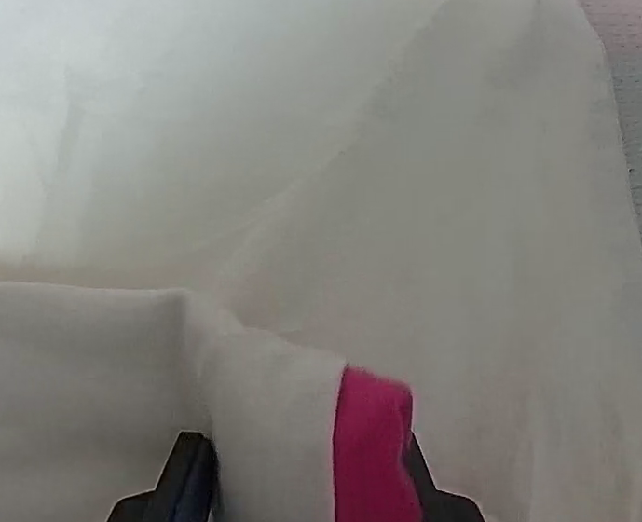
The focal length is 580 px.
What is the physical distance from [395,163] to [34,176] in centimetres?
11.8

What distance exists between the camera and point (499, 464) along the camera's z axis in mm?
131

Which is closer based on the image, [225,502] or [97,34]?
[225,502]

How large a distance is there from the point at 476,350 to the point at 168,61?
137 mm

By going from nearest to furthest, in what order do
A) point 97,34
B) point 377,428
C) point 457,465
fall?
point 377,428 < point 457,465 < point 97,34

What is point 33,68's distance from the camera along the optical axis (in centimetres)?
19.1

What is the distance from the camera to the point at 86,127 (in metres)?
0.179

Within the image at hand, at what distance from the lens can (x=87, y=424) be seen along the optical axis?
0.425ft

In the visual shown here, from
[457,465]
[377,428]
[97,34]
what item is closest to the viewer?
[377,428]

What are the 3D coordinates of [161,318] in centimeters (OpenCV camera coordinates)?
(-3.6, 1.3, 12.4)

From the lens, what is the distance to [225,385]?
106 mm

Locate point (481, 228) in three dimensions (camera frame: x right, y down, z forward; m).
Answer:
(0.045, -0.009, 0.156)

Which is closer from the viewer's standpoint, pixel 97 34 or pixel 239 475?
pixel 239 475

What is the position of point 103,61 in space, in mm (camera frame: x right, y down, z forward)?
(-77, -73, 187)

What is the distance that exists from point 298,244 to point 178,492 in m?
0.079

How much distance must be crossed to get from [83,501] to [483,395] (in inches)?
4.13

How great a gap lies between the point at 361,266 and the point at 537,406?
0.194 ft

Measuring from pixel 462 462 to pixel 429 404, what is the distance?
0.017 metres

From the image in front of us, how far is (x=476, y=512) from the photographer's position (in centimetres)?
8.8

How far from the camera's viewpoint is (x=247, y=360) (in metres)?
0.106

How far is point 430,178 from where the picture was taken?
0.528ft

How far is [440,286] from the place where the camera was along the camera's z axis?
0.488 ft
